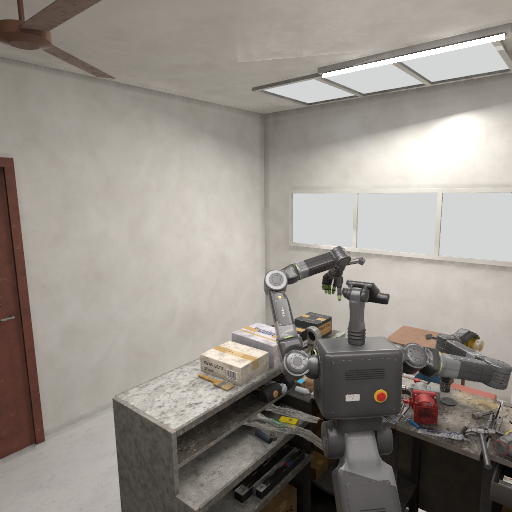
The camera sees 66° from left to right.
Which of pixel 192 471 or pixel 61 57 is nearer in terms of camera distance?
pixel 192 471

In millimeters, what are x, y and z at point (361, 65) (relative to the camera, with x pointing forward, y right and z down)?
(2697, 719, -1298)

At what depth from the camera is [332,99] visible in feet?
12.696

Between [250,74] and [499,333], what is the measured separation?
9.732ft

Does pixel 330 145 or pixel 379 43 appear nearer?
pixel 379 43

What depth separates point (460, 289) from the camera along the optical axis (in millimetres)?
3523

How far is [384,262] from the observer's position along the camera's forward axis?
12.915ft

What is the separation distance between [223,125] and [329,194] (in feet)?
4.365

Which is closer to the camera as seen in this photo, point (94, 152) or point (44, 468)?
point (44, 468)

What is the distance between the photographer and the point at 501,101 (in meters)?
3.141

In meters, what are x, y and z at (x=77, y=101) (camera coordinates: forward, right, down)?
(2.960, -1.334, -1.155)

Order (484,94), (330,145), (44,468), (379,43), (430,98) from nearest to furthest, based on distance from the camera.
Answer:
(379,43) → (44,468) → (484,94) → (430,98) → (330,145)

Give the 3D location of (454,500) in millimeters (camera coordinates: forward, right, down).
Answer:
(2095, 1050, 1293)

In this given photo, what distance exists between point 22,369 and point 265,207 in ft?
9.855

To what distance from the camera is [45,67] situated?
2.767m

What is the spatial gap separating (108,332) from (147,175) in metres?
1.394

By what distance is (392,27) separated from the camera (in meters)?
2.175

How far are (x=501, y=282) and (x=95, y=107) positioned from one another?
358.1 cm

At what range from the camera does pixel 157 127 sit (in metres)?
3.522

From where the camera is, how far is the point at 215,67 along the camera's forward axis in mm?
2845

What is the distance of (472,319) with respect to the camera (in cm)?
349.4

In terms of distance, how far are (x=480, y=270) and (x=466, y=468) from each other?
1.877 metres

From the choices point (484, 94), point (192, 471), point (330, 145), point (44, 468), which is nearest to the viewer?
point (192, 471)
